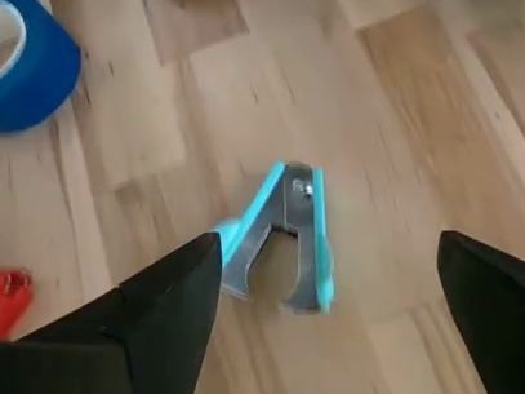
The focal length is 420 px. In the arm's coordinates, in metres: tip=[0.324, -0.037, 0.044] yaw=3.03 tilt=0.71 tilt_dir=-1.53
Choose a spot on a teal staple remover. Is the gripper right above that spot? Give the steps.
Teal staple remover: pixel (287, 208)
Going straight down, the gripper lands at: (342, 271)
Offset right in the image ≈ -0.020 m
Offset up in the image ≈ 0.022 m
Image right, in the arm's axes = (cos(yaw), sin(yaw)) = (cos(3.03), sin(3.03)) = (-0.994, 0.111)
Image up, in the arm's axes = (-sin(yaw), cos(yaw)) = (-0.111, -0.994)
Move = offset right × image right + offset up × image up = -0.020 × (-0.994, 0.111) + 0.022 × (-0.111, -0.994) = (0.017, -0.024) m
Target = tip + move = (0.324, -0.037) + (0.017, -0.024) = (0.341, -0.061) m
Distance to move = √(0.017² + (-0.024)²) = 0.029 m
Lined up (within 0.02 m)? 0.029 ≥ 0.02, so no
